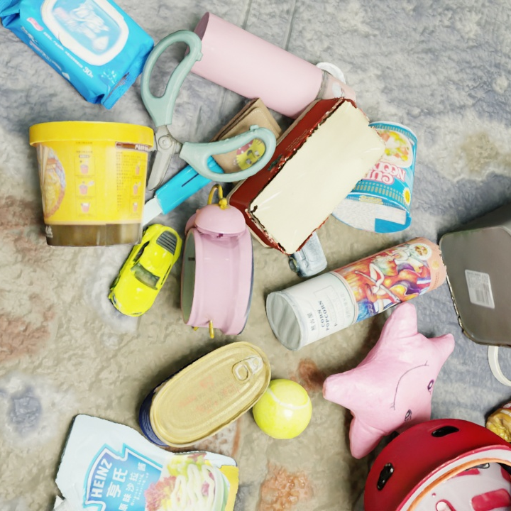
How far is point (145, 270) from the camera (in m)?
0.68
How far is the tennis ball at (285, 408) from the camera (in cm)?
72.4
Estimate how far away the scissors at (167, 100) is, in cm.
68.3
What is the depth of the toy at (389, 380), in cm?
77.9
